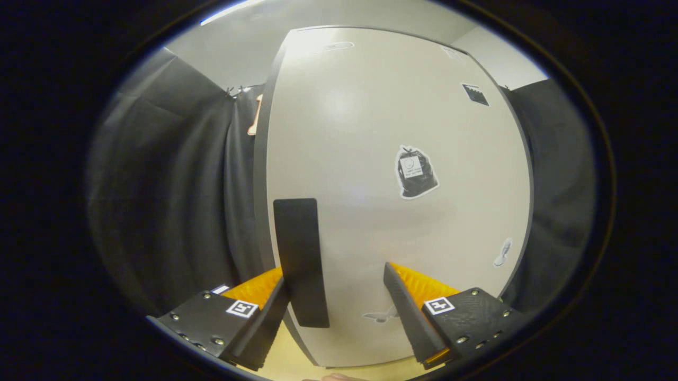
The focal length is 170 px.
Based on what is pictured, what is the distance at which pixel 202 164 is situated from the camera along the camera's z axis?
53.5 cm

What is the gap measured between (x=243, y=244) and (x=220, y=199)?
243 mm

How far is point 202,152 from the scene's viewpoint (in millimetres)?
532

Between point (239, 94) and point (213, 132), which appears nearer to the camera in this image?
point (213, 132)

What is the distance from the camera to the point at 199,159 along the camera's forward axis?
1.699ft

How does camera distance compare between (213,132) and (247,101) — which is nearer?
(213,132)

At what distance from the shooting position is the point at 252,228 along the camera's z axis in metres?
0.627

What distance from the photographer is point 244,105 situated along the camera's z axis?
70.4 centimetres

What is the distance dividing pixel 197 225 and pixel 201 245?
3.53 inches

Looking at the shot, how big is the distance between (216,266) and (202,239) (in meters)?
0.139

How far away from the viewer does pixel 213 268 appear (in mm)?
500

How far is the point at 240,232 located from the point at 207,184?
0.894ft

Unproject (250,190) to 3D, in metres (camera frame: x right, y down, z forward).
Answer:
(-0.389, -0.032, 0.651)

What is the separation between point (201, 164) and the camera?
0.527m

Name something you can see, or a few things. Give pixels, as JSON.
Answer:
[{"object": "black bag sticker", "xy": [416, 172]}]

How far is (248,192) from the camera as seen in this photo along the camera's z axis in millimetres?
648

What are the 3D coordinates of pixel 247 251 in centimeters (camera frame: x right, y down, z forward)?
(-40.0, 25.5, 60.9)
